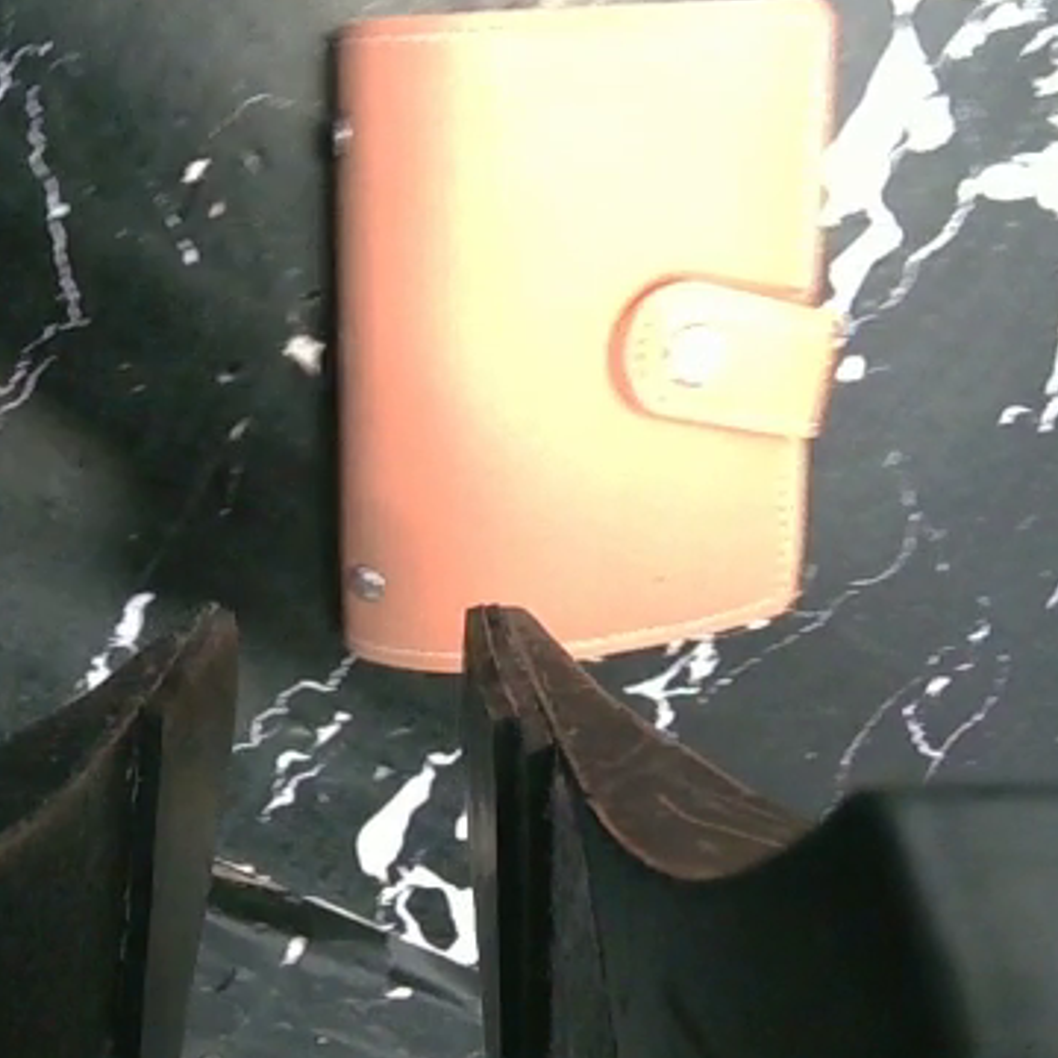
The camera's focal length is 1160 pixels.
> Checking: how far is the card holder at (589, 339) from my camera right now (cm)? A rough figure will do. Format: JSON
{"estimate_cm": 18}
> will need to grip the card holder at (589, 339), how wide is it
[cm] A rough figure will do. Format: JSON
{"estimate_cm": 8}
